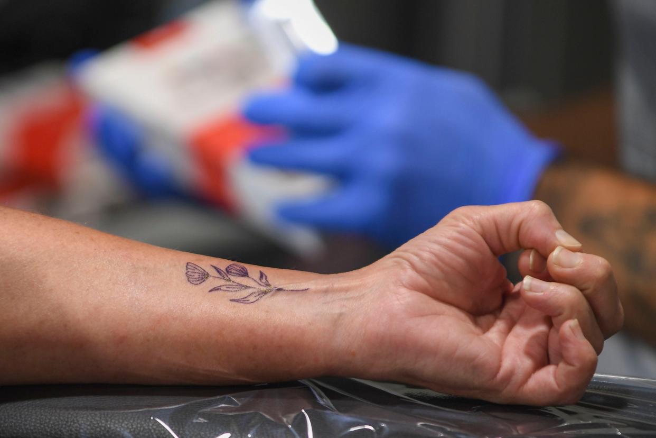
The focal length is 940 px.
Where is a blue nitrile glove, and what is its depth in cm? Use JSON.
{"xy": [396, 142], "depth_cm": 63.2}
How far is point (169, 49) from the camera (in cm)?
77.6
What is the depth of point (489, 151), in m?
0.64
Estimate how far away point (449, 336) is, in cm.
38.5
